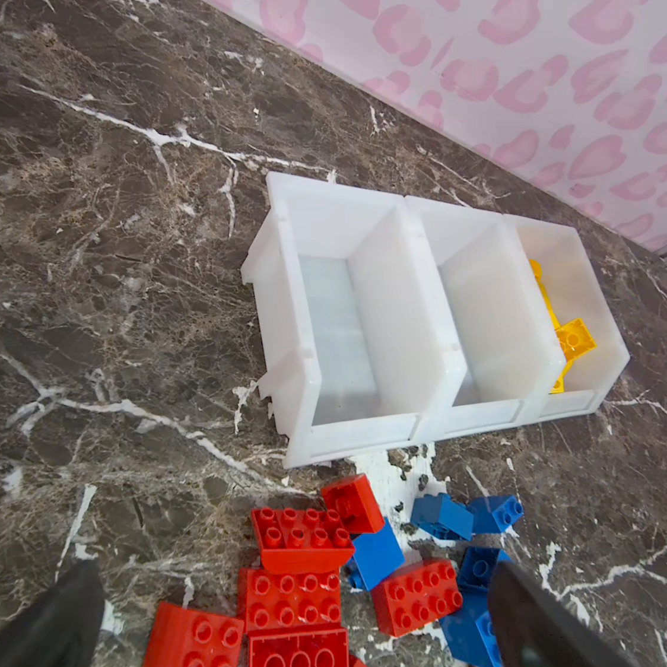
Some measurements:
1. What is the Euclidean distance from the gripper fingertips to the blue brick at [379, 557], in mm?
My estimate: 212 millimeters.
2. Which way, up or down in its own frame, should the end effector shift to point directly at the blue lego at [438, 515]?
In the end effector's frame, the vertical direction toward the blue lego at [438, 515] is down.
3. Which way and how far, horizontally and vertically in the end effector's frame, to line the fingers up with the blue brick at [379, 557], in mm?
Move the gripper 60 millimeters right and 158 millimeters down.
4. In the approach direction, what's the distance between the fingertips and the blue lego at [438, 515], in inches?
6.0 inches or so.
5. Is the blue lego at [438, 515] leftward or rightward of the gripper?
Right.
